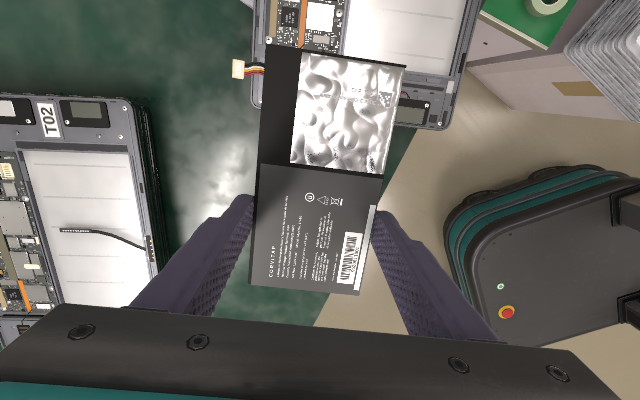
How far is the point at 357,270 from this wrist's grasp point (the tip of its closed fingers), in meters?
0.05

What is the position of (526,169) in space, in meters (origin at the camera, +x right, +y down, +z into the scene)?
(0.712, -0.105, 1.059)

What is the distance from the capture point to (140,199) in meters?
0.25

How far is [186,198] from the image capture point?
0.28 metres

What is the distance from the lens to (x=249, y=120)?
0.26 metres

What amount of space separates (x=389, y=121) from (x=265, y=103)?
0.07m

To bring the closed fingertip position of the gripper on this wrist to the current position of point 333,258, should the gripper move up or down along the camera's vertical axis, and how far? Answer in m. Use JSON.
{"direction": "down", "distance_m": 0.028}

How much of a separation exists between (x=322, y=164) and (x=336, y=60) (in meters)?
0.06

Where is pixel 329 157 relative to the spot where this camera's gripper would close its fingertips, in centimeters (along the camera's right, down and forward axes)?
(1.0, -3.9, -1.6)

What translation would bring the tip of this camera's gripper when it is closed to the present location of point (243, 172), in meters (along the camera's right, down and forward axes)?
(-0.064, -0.038, 0.066)

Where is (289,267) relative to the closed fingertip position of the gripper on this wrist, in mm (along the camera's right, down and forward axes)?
(-17, 34, 7)

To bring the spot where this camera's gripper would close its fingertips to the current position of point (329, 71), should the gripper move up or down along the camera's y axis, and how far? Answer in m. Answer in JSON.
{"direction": "up", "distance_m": 0.087}

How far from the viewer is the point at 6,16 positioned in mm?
230

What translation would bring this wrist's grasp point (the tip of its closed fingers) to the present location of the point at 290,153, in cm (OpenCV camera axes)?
(-1.4, -4.2, -1.8)

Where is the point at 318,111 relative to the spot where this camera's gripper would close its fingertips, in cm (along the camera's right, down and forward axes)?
(0.3, -6.6, -2.5)

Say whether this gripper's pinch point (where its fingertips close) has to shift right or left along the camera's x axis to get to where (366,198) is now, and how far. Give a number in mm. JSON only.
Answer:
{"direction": "right", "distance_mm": 34}

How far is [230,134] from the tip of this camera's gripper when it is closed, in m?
0.11

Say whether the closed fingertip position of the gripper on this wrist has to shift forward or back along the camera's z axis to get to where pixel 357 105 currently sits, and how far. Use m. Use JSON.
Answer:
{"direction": "back", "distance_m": 0.025}

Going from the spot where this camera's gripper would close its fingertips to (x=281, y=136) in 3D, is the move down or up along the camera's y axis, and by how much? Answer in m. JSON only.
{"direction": "up", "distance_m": 0.052}

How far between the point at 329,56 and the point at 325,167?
64 mm
